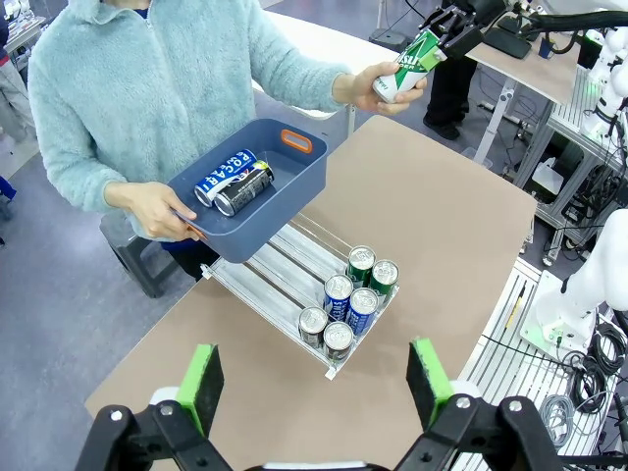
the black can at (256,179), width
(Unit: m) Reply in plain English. The physical width of the black can at (256,179) comes out to 0.050 metres.
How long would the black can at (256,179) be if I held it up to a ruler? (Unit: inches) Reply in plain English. Taking its longest dimension, the black can at (256,179) measures about 4.9 inches.
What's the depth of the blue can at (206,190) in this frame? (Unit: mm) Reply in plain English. From where the picture was taken, the blue can at (206,190) is about 634 millimetres away.
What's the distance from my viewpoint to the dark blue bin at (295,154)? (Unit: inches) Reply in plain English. The dark blue bin at (295,154) appears at a camera distance of 28.2 inches.
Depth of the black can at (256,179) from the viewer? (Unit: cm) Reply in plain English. The black can at (256,179) is at a depth of 64.2 centimetres.
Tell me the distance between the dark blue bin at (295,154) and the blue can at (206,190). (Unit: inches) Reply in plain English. A string stretched from the dark blue bin at (295,154) to the blue can at (206,190) would measure 7.9 inches.
